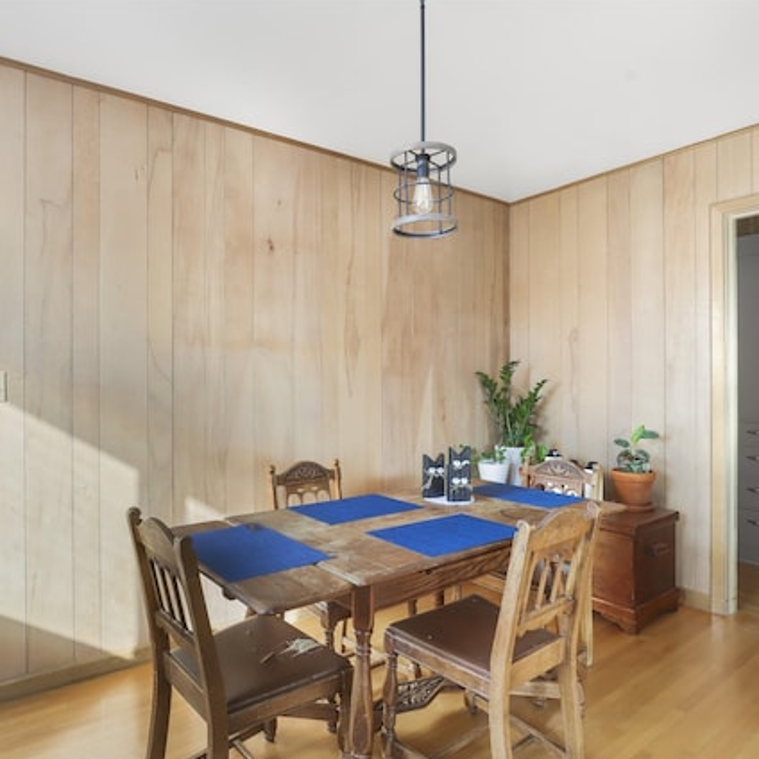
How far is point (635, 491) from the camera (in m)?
3.04
